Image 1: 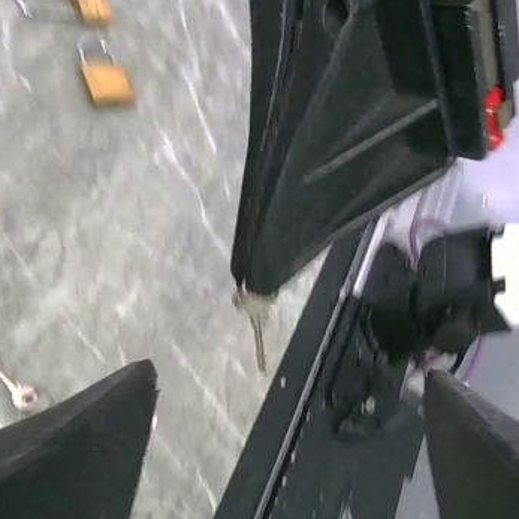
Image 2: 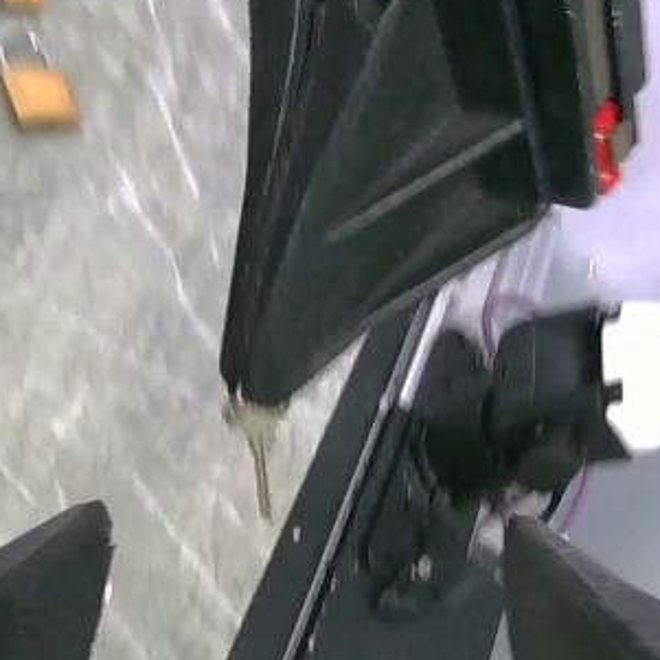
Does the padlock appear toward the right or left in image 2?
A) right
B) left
B) left
